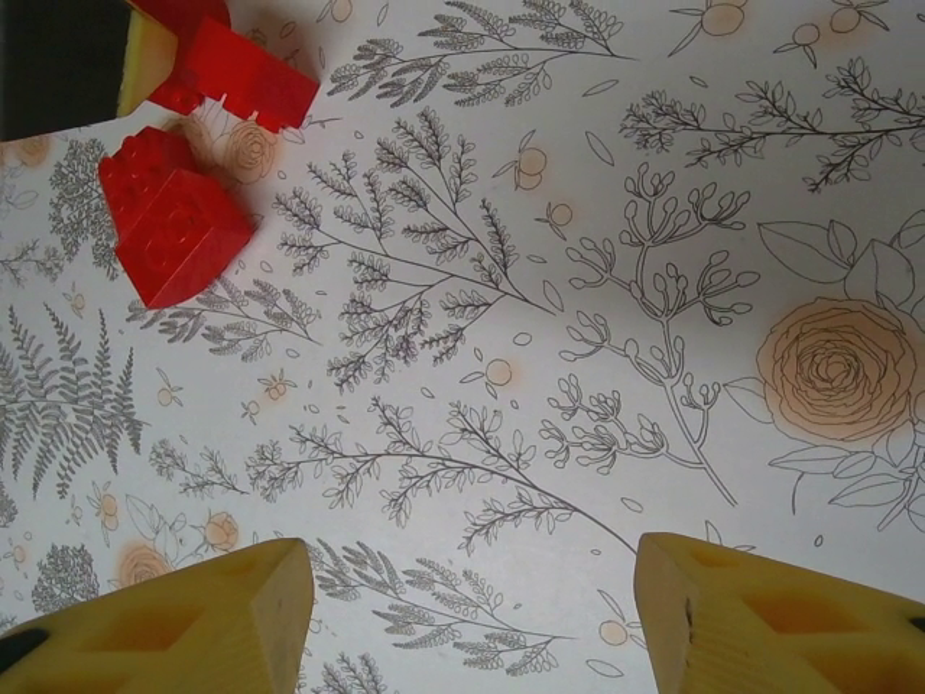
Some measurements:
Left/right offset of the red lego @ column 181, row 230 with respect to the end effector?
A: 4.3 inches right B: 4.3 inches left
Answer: B
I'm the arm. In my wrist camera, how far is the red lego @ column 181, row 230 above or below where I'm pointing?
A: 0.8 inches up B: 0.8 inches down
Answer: A
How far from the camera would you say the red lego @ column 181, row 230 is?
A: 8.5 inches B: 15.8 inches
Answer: A
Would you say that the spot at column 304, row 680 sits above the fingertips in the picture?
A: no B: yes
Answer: A
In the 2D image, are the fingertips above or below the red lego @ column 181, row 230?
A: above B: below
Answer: B
